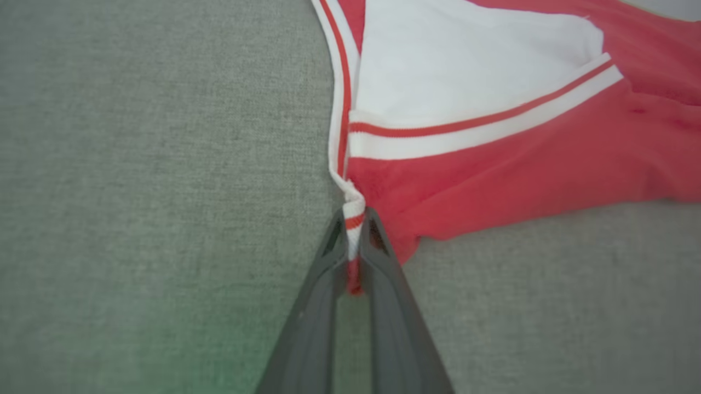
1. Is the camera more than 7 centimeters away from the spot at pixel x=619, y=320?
Yes.
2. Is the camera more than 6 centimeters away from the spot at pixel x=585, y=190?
Yes.
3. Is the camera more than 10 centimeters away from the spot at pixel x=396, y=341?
No.
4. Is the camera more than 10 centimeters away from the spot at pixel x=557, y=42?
Yes.
